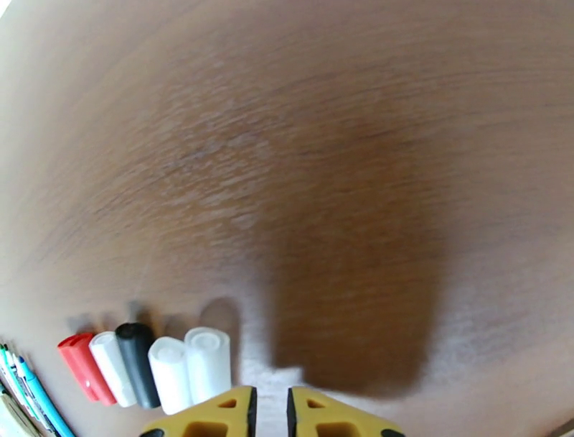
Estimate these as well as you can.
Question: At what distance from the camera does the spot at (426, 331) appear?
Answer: About 3.1 inches

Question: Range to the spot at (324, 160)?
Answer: About 3.0 inches

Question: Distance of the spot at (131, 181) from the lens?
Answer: About 3.8 inches

